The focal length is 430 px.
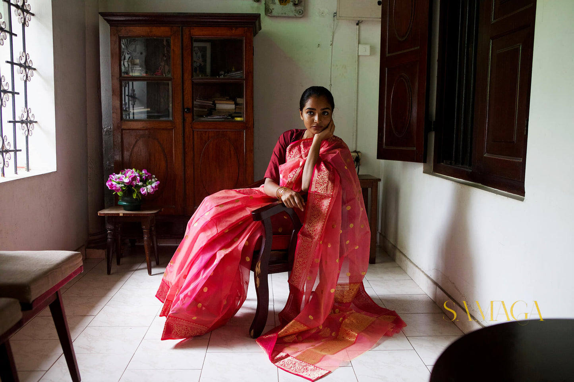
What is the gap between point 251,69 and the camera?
369 centimetres

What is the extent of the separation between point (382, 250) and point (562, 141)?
8.66 feet

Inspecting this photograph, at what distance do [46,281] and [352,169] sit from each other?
1618 mm

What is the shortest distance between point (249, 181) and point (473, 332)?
2943 mm

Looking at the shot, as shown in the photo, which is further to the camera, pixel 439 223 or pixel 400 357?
pixel 439 223

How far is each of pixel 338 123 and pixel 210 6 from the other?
1657 millimetres

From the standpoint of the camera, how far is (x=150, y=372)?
1.94 metres

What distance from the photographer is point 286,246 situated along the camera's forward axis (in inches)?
92.7

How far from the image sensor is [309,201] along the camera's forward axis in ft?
7.63

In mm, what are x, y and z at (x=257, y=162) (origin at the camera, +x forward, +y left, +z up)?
(4344, 295, 287)

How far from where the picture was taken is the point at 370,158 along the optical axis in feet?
14.3

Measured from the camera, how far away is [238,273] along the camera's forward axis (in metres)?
2.33

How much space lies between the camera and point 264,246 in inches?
87.1

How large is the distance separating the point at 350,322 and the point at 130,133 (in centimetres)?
249

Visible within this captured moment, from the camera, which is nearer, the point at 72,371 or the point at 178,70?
the point at 72,371

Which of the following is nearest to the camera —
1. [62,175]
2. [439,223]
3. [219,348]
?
[219,348]

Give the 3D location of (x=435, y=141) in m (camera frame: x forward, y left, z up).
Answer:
(2.94, -1.01, 0.34)

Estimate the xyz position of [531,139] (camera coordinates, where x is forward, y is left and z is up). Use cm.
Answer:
(182, -103, 22)

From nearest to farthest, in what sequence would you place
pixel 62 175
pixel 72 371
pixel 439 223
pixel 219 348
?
pixel 72 371 → pixel 219 348 → pixel 439 223 → pixel 62 175

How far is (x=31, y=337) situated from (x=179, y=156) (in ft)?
6.09

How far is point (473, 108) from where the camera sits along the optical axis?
2641 millimetres

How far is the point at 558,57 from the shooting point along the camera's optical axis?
64.2 inches
